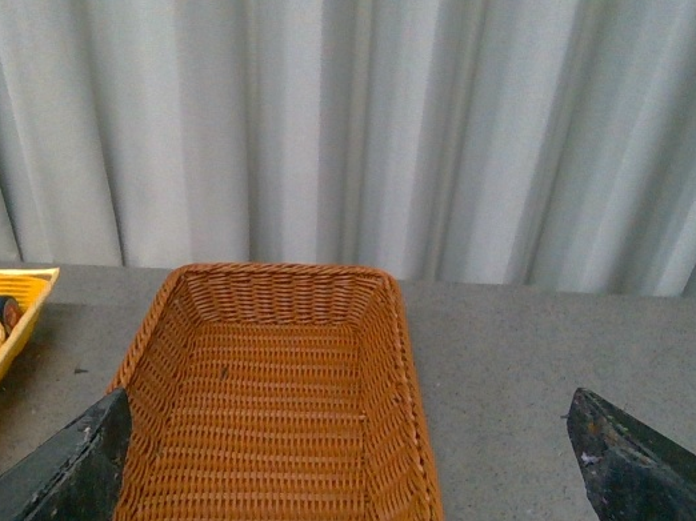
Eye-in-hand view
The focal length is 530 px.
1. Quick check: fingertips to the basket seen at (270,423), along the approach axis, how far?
0.260 metres
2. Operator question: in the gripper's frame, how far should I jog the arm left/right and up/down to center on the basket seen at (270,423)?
left: 0.031 metres, down: 0.265 metres
